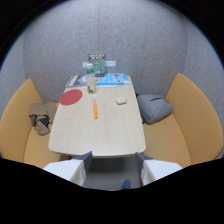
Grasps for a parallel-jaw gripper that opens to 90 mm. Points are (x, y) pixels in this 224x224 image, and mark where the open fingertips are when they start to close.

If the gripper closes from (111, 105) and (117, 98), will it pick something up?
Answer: No

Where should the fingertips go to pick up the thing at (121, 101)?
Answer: [[114, 102], [127, 100]]

